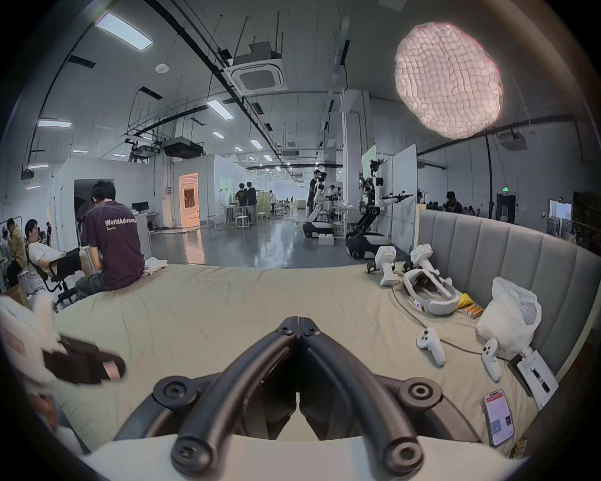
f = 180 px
Operator: Work out how far the spot at 189,188 is from the camera's viewpoint. Answer in a sentence.
Robot: The spot at 189,188 sits about 21.2 ft away.
Operator: quick q: the spot at 302,177 under 11 ft from the cam?
Robot: no
Operator: Work out which of the spot at 277,321 and the spot at 304,181 is closer to the camera. Tell me briefly.
Robot: The spot at 277,321.
Operator: Tell me how far it is between the spot at 277,321 and the spot at 189,188. Answer in a sentence.
Robot: I'd say 26.2 ft.
Operator: From this vantage point, how far off is the spot at 160,156? Answer in a sentence.
Robot: Its depth is about 17.0 ft.
Operator: Depth comparison between the spot at 411,168 and the spot at 213,102: which is farther? Answer in a sentence.
Robot: The farther one is the spot at 213,102.
Operator: What is the true 3D distance from the spot at 213,102 to the spot at 160,156? Tell me briefly.
Robot: 13.9 ft
